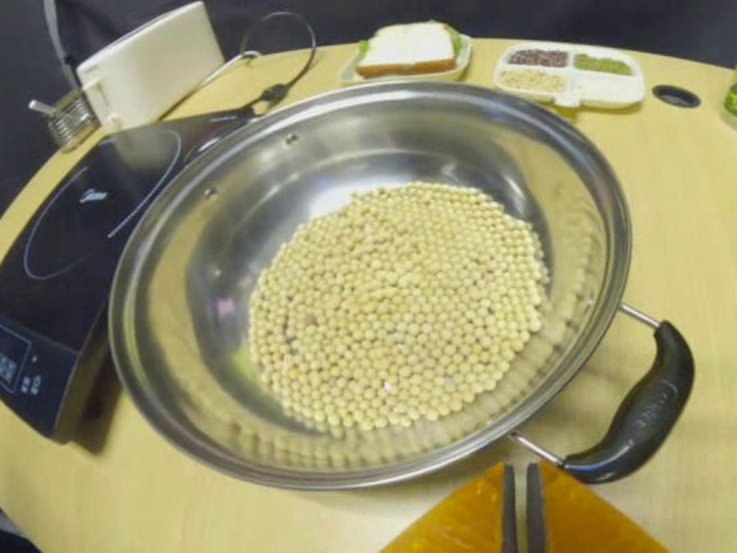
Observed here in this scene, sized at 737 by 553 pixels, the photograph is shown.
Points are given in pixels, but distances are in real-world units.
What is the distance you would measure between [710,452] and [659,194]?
225mm

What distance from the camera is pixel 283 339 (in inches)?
9.97

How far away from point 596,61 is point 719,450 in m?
0.49

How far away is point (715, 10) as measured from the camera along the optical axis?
419 mm

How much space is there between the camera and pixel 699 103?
352 millimetres

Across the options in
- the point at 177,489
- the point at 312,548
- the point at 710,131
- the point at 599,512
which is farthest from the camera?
the point at 710,131

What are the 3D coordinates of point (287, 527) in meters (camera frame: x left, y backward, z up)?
(0.052, -0.191, -0.140)

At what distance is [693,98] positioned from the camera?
36.1cm

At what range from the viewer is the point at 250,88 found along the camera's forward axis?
57.6 centimetres

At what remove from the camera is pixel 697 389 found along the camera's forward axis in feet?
0.58

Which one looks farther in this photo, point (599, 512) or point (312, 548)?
point (312, 548)

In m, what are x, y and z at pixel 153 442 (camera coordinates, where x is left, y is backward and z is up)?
(0.147, -0.242, -0.111)

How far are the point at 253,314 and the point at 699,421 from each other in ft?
0.86

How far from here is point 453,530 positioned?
9.5 cm

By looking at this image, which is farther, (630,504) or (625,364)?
(625,364)

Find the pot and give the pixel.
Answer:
[372, 275]

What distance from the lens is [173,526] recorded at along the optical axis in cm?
20.3

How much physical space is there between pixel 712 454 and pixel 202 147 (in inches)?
17.57

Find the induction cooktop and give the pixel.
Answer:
(45, 275)
